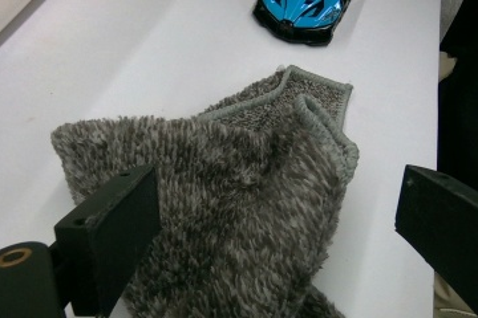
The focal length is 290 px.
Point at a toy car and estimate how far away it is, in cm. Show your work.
Location: (302, 21)
Edge pixels: (259, 22), (337, 22)
Size in pixels = 337 - 259 = 78 px
Actual size ~ 6.0 cm
Depth = focal length * actual size / size in pixels = 290 * 6.0 / 78 = 22.3 cm
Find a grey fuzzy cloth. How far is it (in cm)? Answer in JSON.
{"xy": [255, 160], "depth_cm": 14.6}
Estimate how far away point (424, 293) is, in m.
0.153
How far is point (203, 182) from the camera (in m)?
0.128
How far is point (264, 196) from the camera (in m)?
0.120
